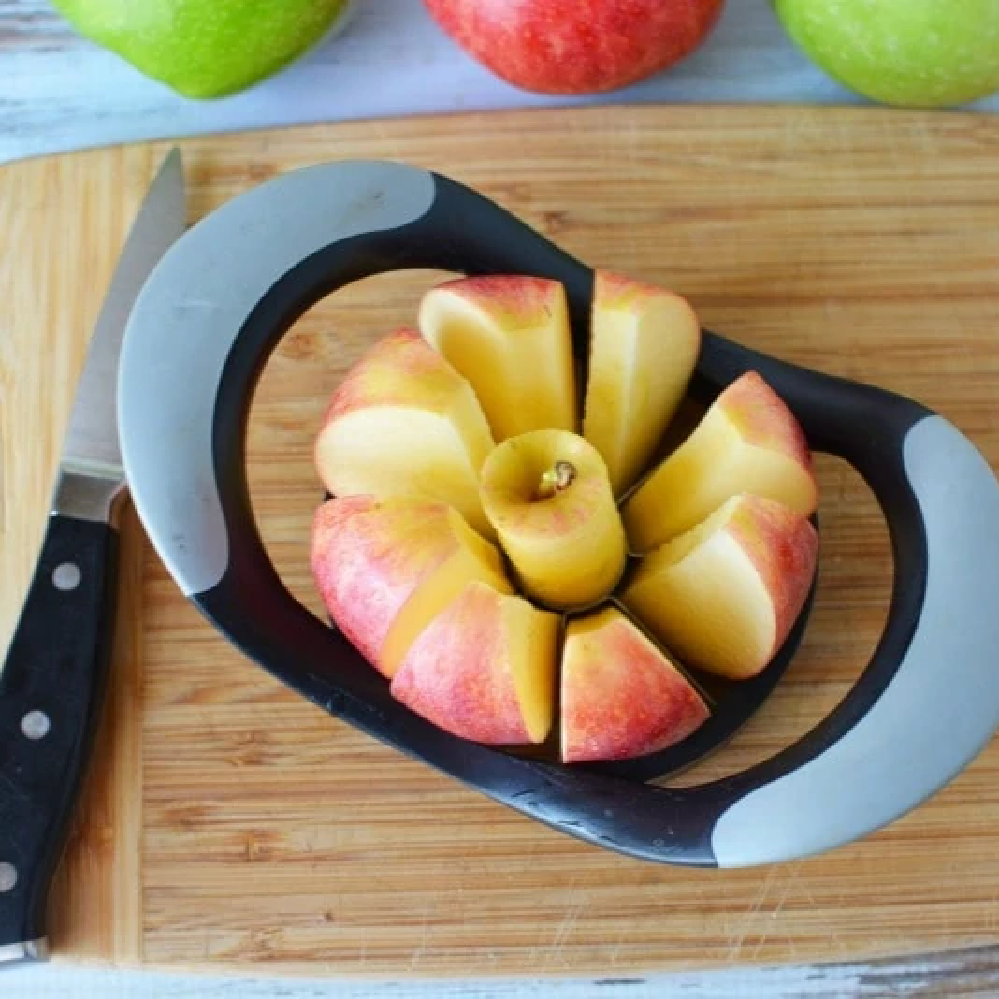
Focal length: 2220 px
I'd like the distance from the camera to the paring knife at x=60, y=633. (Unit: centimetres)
49.1

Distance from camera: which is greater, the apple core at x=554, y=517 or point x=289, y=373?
point x=289, y=373

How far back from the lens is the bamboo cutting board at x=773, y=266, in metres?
0.527

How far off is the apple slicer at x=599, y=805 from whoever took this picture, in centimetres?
43.8

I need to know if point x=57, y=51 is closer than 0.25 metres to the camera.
no

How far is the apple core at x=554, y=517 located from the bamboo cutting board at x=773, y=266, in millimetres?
122

